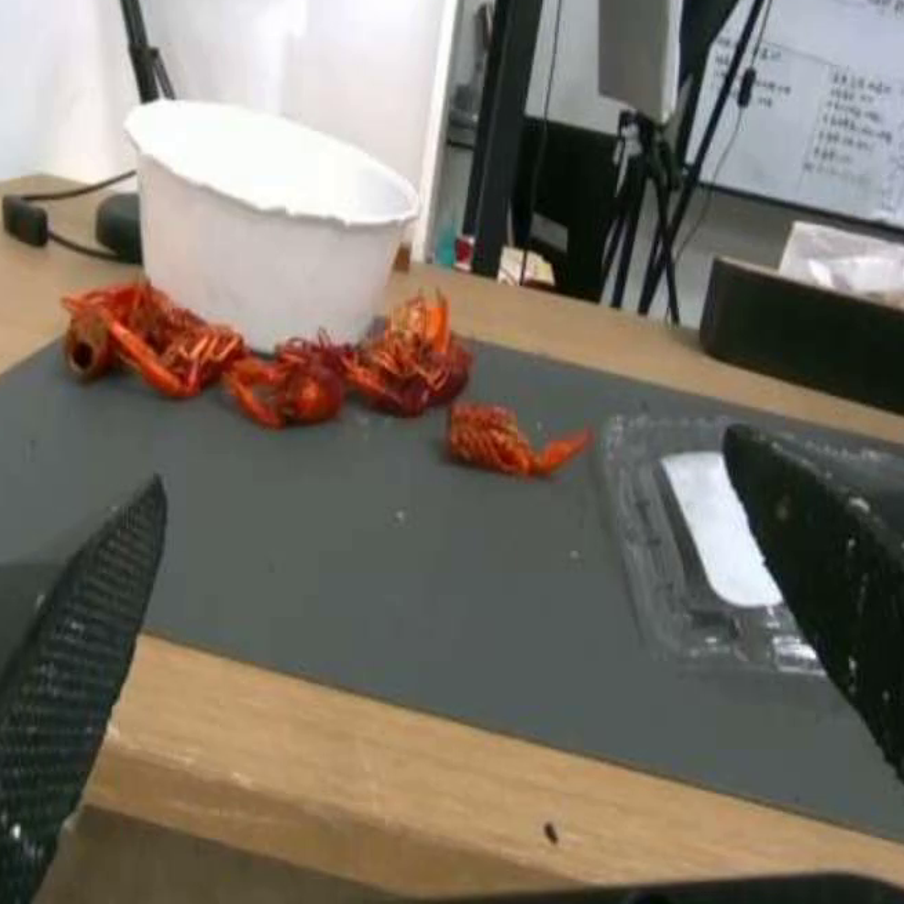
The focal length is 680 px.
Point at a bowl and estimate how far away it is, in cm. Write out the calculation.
Location: (272, 222)
Edge pixels: (138, 177), (386, 282)
Apparent size = √((386 − 138)² + (282 − 177)²) = 269 px
True size ≈ 18.1 cm
Distance = focal length × true size / apparent size = 680 × 18.1 / 269 = 45.8 cm
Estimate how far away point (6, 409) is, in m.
0.368
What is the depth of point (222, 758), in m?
0.220
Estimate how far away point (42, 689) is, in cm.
8.0
